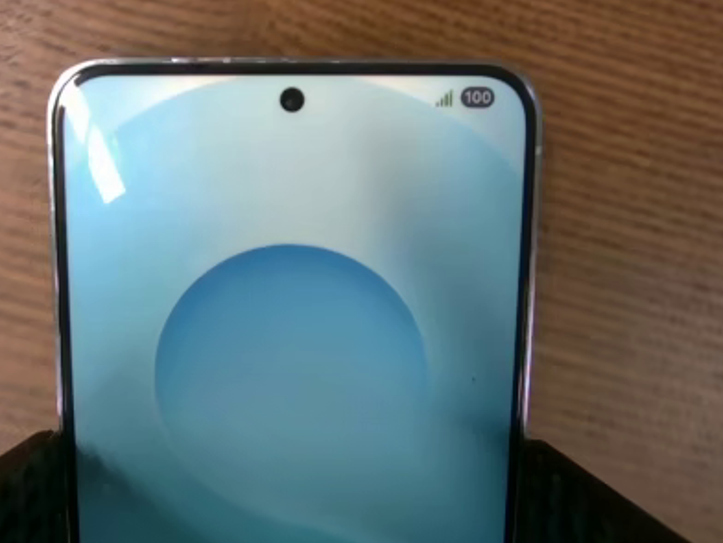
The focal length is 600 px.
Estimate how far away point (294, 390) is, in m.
0.09
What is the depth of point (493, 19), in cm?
9.8
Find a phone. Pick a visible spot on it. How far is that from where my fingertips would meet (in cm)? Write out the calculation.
Where the fingertips would meet: at (290, 469), depth ≈ 9.5 cm
Phone: at (292, 198), depth ≈ 8.6 cm
Ahead = object depth − fingertip depth = 8.6 − 9.5 = -0.9 cm
Right of the fingertips ≈ 0.0 cm
Down from the fingertips ≈ -4.2 cm
Distance = √(ahead² + right² + down²) = √((-0.9)² + 0.0² + (-4.2)²) = 4.3 cm
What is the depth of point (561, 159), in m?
0.10
